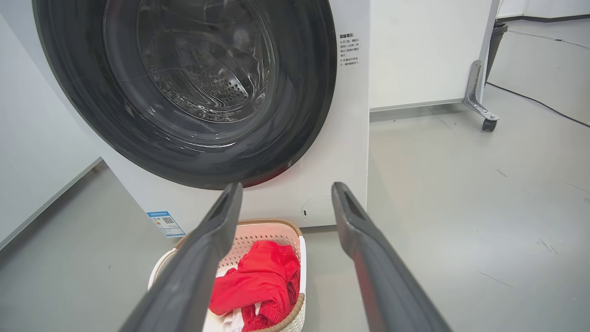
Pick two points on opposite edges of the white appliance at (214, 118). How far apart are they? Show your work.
Actual size ≈ 61.2 cm
Endpoints: (75, 118), (368, 118)
Size in the image = 368 - 75 = 293 px
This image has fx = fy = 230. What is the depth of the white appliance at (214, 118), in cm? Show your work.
Distance = focal length × actual size / size in the image = 230 × 61.2 / 293 = 48.0 cm
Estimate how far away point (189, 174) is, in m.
0.50
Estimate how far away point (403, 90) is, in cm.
102.0
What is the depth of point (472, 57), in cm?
93.0
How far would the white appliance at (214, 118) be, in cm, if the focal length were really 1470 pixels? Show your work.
Distance = focal length × actual size / size in the image = 1470 × 61.2 / 293 = 307.0 cm
